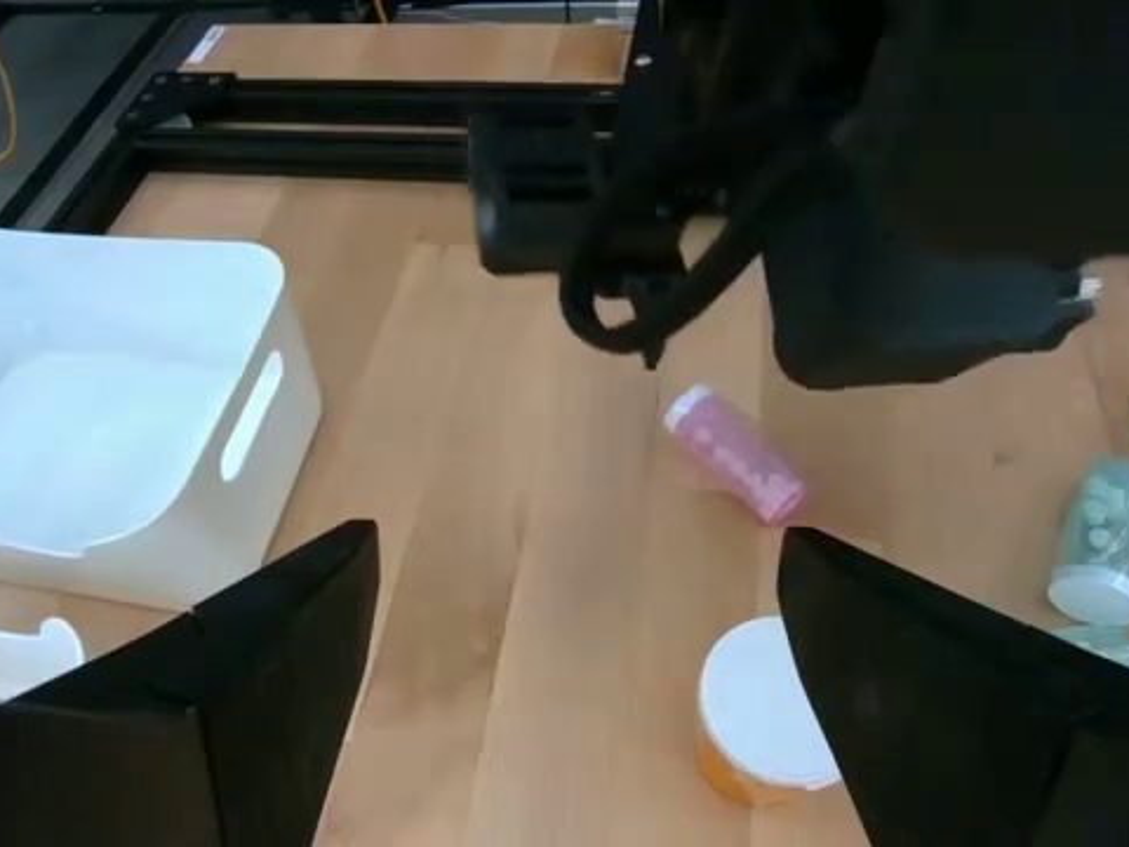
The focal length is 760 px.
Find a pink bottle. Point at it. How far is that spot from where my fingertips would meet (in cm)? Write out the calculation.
Where the fingertips would meet: at (583, 563), depth ≈ 11.0 cm
Pink bottle: at (730, 452), depth ≈ 31.8 cm
Ahead = object depth - fingertip depth = 31.8 - 11.0 = 20.8 cm
Right of the fingertips ≈ 8.0 cm
Down from the fingertips ≈ -1.0 cm
Straight-line distance = sqrt(ahead^2 + right^2 + down^2) = sqrt(20.8^2 + 8.0^2 + (-1.0)^2) = 22.3 cm
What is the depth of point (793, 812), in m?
0.251
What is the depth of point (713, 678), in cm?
21.2
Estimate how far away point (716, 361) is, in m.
0.361
